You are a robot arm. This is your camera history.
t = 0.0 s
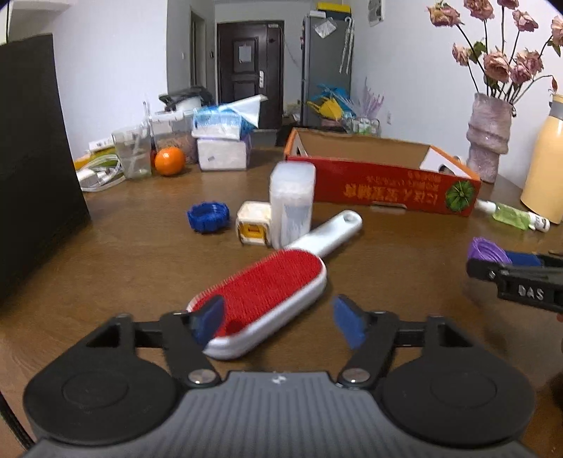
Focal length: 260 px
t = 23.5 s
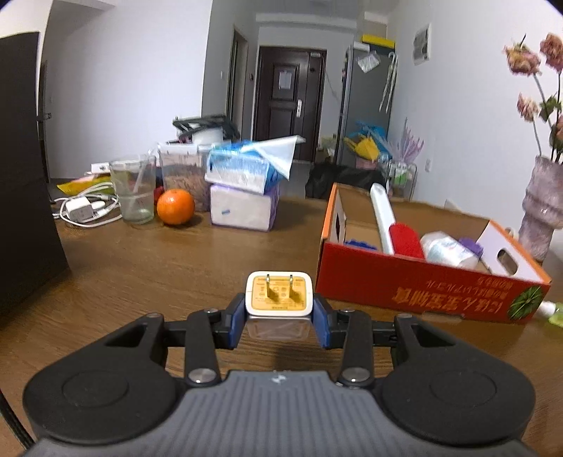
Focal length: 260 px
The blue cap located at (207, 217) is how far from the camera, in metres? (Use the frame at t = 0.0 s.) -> 0.333 m.
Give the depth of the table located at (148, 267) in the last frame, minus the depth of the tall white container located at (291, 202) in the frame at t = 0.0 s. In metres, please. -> 0.056 m.
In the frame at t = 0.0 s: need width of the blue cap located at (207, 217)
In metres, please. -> 0.052 m.
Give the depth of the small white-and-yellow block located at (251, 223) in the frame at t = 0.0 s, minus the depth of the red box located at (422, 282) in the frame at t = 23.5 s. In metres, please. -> 0.046 m.
